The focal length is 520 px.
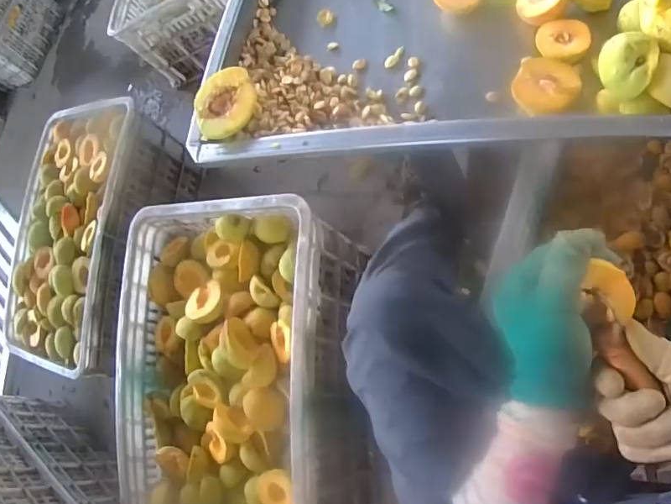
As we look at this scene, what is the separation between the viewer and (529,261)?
0.32m

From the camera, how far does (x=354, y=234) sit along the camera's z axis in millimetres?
991

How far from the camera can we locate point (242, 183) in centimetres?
113.4

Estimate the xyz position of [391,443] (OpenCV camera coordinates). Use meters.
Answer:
(0.044, 0.178, 0.459)

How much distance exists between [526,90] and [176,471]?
0.74m

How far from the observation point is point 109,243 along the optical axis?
3.067 ft

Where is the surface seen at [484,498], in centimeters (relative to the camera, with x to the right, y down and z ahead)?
(9.1, 17.2, 31.8)

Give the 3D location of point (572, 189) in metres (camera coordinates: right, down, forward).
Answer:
(0.399, -0.107, 0.806)

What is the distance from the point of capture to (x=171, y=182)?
1.09 m

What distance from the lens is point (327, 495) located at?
69.8 centimetres

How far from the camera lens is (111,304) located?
943mm

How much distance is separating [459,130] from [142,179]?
0.79 m

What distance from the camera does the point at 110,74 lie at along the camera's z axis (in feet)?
5.11

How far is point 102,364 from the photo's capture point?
0.93 meters

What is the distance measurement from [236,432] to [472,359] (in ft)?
1.34
